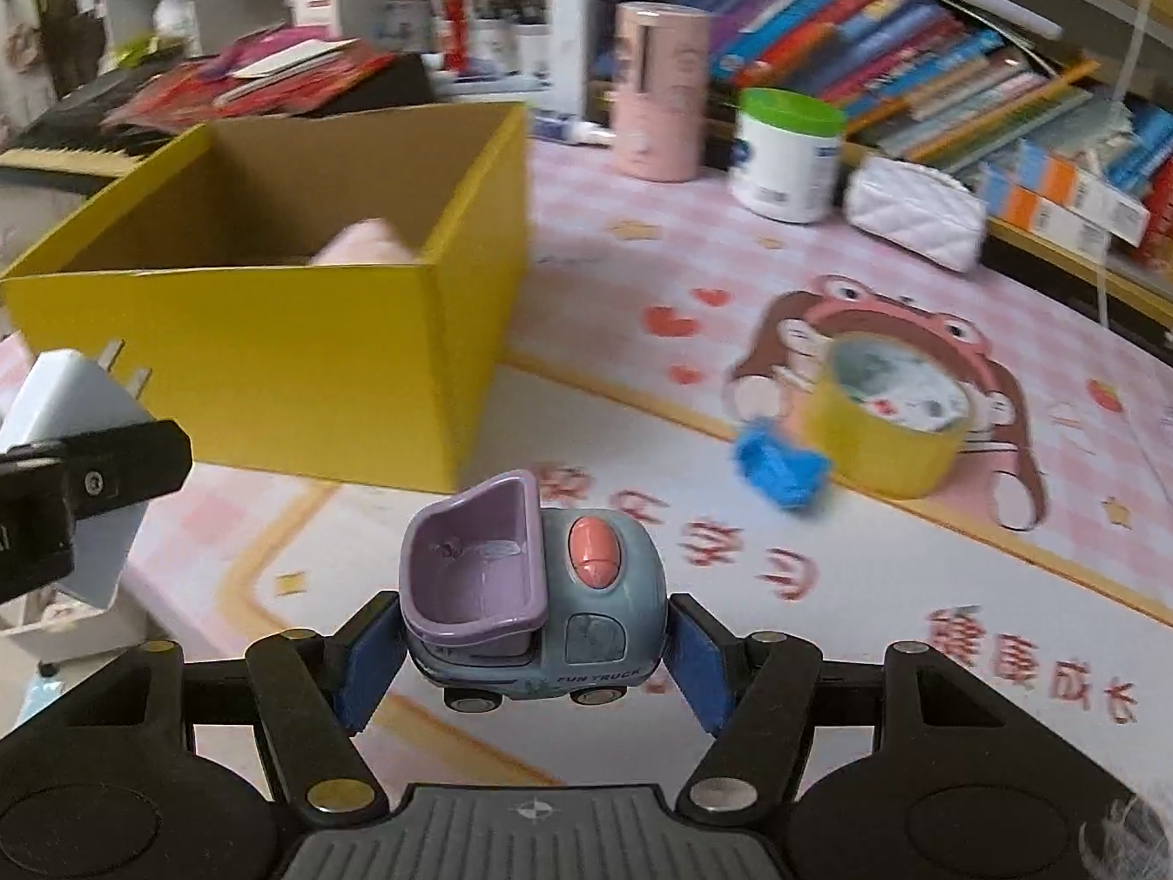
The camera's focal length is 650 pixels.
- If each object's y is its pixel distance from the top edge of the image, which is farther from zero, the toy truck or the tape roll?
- the toy truck
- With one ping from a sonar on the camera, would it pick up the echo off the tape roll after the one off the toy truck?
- yes
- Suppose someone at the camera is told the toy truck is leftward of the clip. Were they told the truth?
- yes
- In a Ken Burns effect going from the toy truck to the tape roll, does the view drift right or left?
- right
